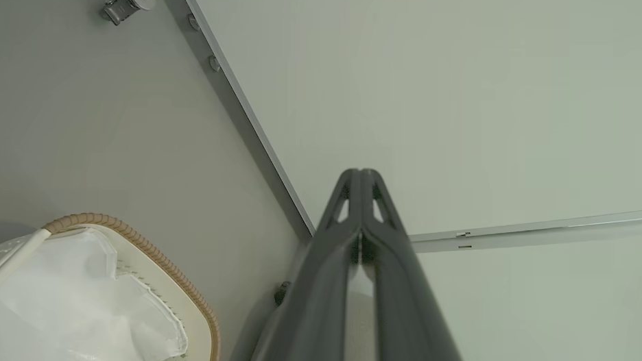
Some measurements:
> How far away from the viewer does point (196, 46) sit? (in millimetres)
About 730 mm from the camera.
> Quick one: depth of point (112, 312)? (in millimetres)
It's roughly 460 mm from the lens.
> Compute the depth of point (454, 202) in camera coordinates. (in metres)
Around 0.799 m.
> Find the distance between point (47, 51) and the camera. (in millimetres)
Estimated at 465 mm.
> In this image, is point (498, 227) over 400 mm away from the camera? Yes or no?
Yes.
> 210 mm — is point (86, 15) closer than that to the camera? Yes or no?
No.
